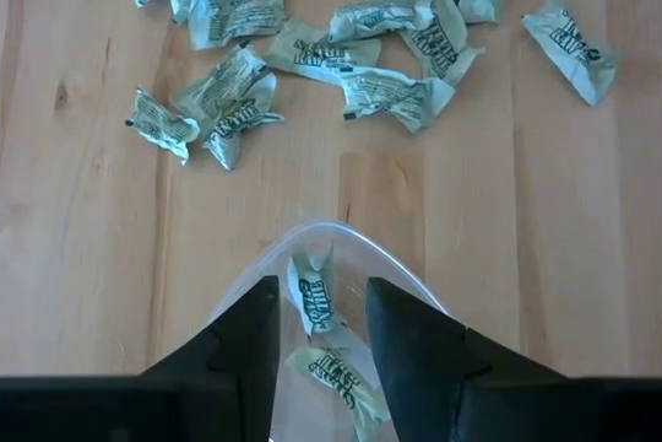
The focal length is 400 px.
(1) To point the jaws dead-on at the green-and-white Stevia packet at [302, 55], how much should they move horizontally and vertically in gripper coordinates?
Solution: Shift 0.3 cm to the left and 6.8 cm up.
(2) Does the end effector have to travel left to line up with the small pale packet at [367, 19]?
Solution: nope
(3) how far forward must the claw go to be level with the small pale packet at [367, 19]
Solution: It's 13.5 cm.
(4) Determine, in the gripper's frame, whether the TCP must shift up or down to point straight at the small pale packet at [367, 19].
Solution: To aim directly at the small pale packet at [367, 19], the end effector must shift, in its own frame, up.
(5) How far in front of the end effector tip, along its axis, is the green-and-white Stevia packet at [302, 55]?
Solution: About 13.7 cm along the axis.
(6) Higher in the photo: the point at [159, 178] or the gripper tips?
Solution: In the photo, the point at [159, 178] appears higher than the gripper tips.
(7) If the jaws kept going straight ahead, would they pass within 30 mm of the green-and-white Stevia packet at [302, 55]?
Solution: nope
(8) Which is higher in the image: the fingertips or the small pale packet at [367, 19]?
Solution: The small pale packet at [367, 19] is higher in the image.
